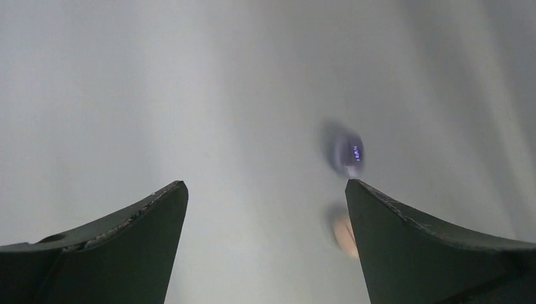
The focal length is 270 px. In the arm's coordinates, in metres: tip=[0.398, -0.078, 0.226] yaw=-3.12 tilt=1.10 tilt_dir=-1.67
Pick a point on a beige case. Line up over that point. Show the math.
Beige case: pixel (344, 237)
Going straight down, the gripper lands at: (231, 202)
Offset right in the image ≈ 0.161 m
Offset up in the image ≈ -0.049 m
Image right, in the arm's axes = (cos(yaw), sin(yaw)) = (cos(-3.12), sin(-3.12)) = (-1.000, -0.022)
Image up, in the arm's axes = (-sin(yaw), cos(yaw)) = (0.022, -1.000)
Move = offset right × image right + offset up × image up = 0.161 × (-1.000, -0.022) + (-0.049) × (0.022, -1.000) = (-0.162, 0.045) m
Goal = tip + move = (0.398, -0.078) + (-0.162, 0.045) = (0.236, -0.033) m
Length of the move = √((-0.162)² + 0.045²) = 0.168 m
Already lined up (within 0.02 m)? 0.168 ≥ 0.02, so no
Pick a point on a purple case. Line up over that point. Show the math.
Purple case: pixel (349, 152)
Going straight down, the gripper lands at: (231, 202)
Offset right in the image ≈ 0.161 m
Offset up in the image ≈ 0.068 m
Image right, in the arm's axes = (cos(yaw), sin(yaw)) = (cos(-3.12), sin(-3.12)) = (-1.000, -0.022)
Image up, in the arm's axes = (-sin(yaw), cos(yaw)) = (0.022, -1.000)
Move = offset right × image right + offset up × image up = 0.161 × (-1.000, -0.022) + 0.068 × (0.022, -1.000) = (-0.160, -0.072) m
Goal = tip + move = (0.398, -0.078) + (-0.160, -0.072) = (0.238, -0.150) m
Length of the move = √((-0.160)² + (-0.072)²) = 0.175 m
Already lined up (within 0.02 m)? 0.175 ≥ 0.02, so no
